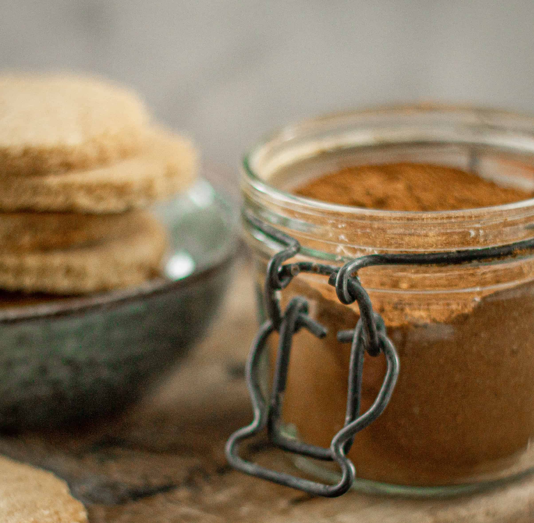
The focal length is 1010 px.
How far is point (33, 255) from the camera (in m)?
0.259
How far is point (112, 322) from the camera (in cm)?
25.4
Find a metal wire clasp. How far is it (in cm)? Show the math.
Position in the image: (285, 329)
Edges: (298, 243), (307, 491)
Size in pixels = √((307 - 298)² + (491 - 243)²) = 248 px
Actual size ≈ 5.3 cm
Depth = focal length × actual size / size in pixels = 1010 × 5.3 / 248 = 21.6 cm
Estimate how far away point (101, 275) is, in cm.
26.5
